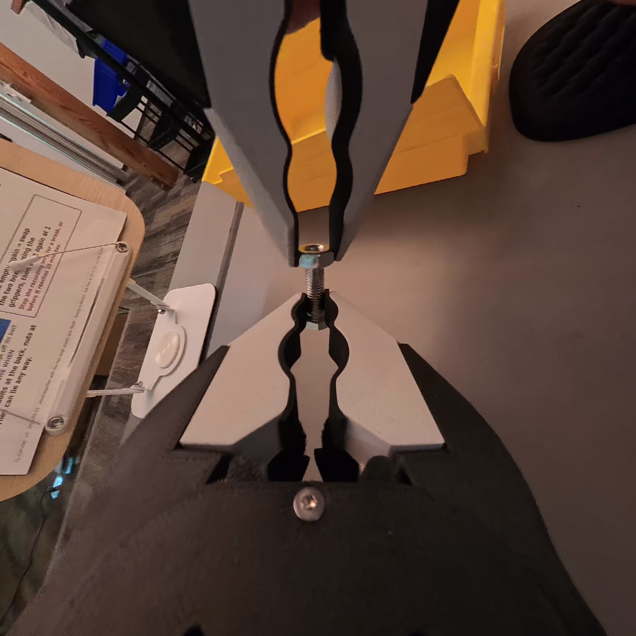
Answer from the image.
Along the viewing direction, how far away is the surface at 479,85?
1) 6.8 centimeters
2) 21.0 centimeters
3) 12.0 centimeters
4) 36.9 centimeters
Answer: 2) 21.0 centimeters
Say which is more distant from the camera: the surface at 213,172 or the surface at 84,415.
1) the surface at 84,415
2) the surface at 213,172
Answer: 1) the surface at 84,415
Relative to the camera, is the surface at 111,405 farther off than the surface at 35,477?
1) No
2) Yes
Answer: 2) Yes
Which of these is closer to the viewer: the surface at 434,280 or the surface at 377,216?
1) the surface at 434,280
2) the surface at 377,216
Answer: 1) the surface at 434,280
